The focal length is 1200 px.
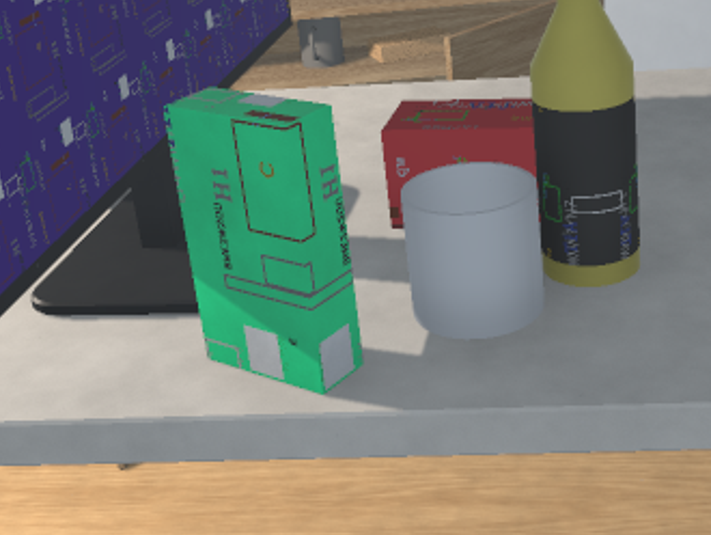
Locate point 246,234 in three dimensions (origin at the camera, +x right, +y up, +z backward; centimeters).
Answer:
(-6.0, 1.9, -67.8)

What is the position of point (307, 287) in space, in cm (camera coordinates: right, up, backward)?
(-2.6, -1.1, -66.5)

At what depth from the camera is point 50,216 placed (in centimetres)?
68.3

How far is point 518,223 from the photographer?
2.312 feet

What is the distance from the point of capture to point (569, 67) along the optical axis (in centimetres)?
71.0

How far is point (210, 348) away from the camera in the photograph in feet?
2.44

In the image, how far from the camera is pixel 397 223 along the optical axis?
2.907 feet

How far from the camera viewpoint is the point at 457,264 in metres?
0.71

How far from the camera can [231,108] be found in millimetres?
660

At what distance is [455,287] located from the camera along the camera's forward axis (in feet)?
2.35

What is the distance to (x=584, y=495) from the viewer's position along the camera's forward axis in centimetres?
209.7
